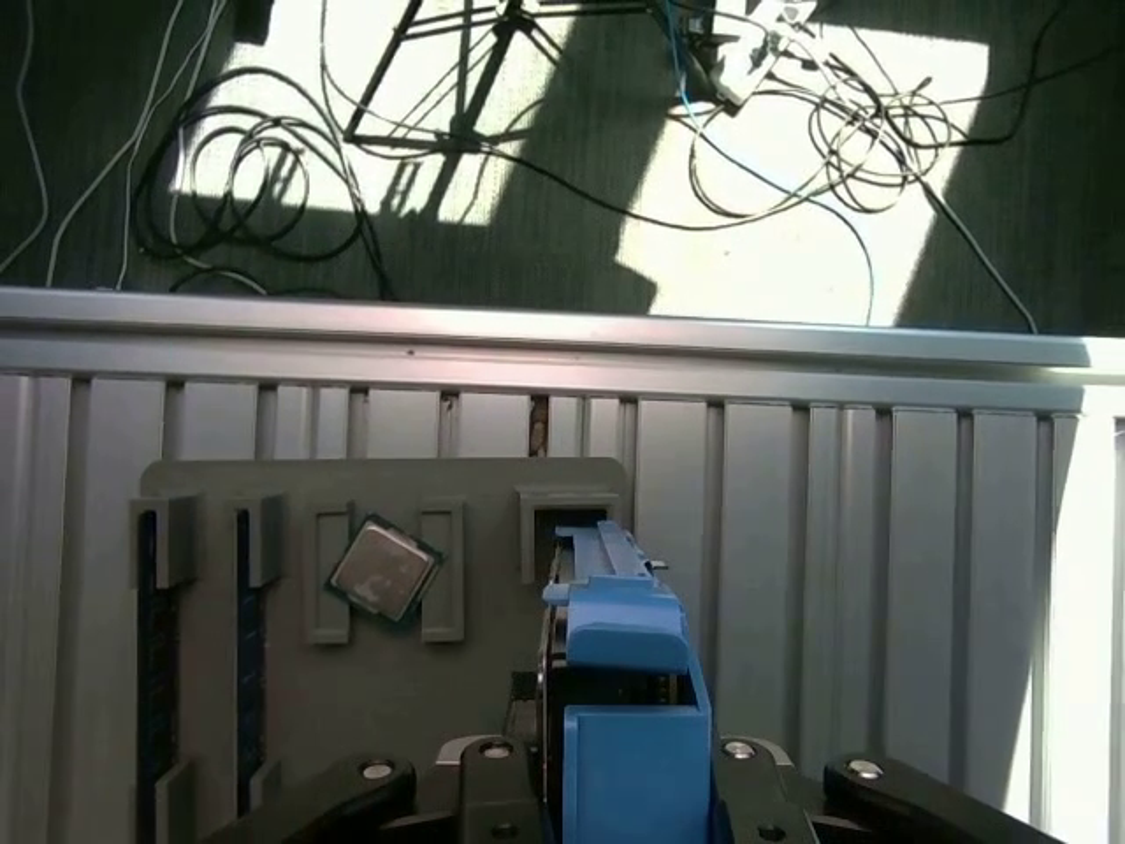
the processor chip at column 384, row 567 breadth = 0.037 metres.
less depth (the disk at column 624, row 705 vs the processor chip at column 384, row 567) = The disk.
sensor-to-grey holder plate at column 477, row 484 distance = 0.300 metres.
